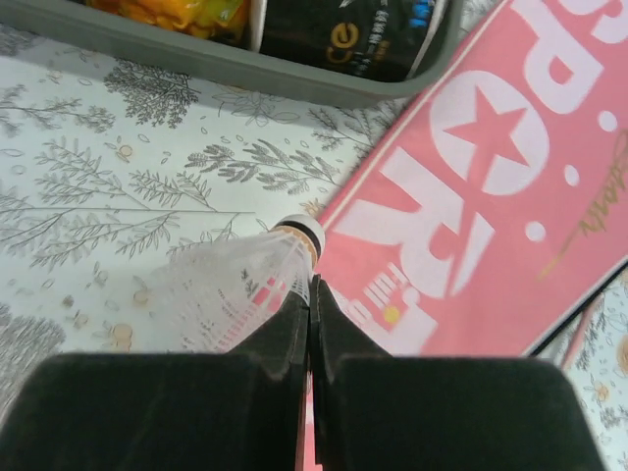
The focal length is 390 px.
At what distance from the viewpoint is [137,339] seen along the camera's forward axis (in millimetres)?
241

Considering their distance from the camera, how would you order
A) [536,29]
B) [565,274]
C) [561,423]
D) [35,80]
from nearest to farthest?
1. [561,423]
2. [35,80]
3. [565,274]
4. [536,29]

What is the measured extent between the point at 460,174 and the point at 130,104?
0.243m

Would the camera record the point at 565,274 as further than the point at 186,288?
Yes

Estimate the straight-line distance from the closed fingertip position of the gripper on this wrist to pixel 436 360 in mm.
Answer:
116

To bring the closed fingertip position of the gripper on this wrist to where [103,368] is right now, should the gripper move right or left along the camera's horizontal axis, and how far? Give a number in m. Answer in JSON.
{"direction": "left", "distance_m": 0.017}

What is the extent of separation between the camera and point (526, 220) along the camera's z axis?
30.2 cm

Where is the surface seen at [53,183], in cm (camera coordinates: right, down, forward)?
(-16.3, -3.5, 23.8)

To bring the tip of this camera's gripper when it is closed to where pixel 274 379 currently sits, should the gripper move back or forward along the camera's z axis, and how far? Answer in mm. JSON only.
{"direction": "back", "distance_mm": 106}

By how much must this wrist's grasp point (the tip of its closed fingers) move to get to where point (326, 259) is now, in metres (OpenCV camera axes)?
(0.010, -0.006, 0.117)

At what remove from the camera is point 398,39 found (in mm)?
227

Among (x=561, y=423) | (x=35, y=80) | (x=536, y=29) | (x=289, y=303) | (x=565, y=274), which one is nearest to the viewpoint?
(x=561, y=423)

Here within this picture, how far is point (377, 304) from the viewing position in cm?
26.9

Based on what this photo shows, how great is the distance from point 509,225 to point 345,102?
0.518 ft

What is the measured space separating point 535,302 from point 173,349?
0.264 metres

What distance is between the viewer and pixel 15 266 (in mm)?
228

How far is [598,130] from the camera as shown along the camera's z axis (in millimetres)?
327

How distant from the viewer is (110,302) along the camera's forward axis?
0.239 meters

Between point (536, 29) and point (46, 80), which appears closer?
point (46, 80)

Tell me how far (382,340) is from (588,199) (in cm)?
21.3

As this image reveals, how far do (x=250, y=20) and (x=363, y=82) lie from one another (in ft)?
0.245

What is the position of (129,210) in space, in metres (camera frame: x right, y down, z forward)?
(-0.120, -0.019, 0.249)

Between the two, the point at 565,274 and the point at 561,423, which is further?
the point at 565,274

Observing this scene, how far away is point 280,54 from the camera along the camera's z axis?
0.750 feet

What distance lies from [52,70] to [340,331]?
10.52 inches

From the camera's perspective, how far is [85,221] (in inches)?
9.49

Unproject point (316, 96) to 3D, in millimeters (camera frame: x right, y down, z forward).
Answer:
(1, -102, 273)
